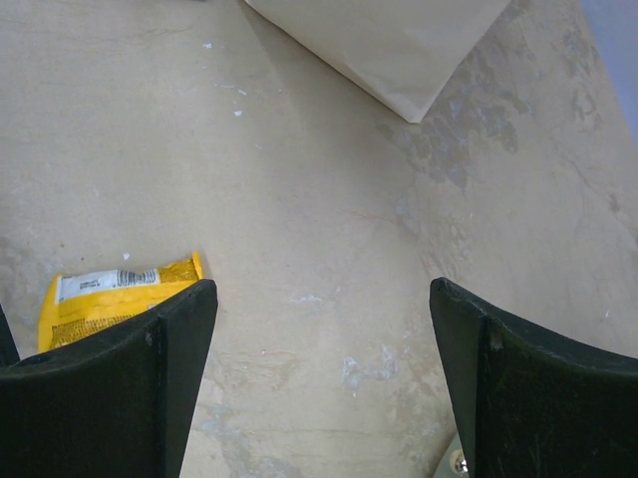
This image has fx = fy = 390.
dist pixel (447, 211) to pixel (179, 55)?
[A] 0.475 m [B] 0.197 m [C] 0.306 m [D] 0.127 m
[C] 0.306 m

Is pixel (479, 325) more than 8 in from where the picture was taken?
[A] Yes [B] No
[B] No

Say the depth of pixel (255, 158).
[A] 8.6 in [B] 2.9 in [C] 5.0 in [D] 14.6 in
[D] 14.6 in

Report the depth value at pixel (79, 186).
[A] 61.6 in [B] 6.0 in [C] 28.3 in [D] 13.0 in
[D] 13.0 in

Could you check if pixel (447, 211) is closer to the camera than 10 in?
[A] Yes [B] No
[B] No

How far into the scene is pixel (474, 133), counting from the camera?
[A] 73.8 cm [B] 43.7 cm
[B] 43.7 cm

